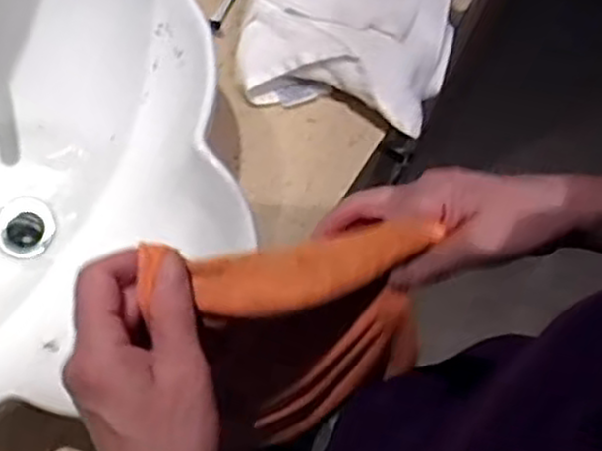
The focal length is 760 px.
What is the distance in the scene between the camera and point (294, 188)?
34.00 inches

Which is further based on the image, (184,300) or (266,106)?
(266,106)

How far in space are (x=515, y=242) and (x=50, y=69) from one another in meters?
0.493

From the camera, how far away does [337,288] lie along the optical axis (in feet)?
1.468

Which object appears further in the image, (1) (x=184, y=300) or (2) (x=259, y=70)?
(2) (x=259, y=70)

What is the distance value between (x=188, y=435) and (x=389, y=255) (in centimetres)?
18.1

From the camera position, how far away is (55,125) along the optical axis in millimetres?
766

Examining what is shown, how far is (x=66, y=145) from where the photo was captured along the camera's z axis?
773 mm

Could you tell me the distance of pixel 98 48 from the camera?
0.741 meters

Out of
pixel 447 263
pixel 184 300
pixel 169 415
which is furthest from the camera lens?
pixel 447 263

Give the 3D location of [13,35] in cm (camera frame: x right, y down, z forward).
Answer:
(-28.0, -18.5, 72.6)

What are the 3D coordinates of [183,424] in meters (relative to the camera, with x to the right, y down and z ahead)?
(-0.055, 0.095, 0.349)

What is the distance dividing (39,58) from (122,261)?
1.403ft

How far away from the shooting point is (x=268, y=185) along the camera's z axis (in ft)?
2.820

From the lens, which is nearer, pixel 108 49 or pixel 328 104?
pixel 108 49

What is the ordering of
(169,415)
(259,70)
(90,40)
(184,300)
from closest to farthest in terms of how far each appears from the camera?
1. (169,415)
2. (184,300)
3. (90,40)
4. (259,70)

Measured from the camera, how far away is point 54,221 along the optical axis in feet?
2.559

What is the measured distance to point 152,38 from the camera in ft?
2.406

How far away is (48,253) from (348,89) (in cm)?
36.6

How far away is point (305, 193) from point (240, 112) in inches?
4.72

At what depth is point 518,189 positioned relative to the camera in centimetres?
48.6

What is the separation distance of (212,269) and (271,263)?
1.50 inches

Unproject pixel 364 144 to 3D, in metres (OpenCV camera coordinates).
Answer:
(0.070, -0.090, 0.880)
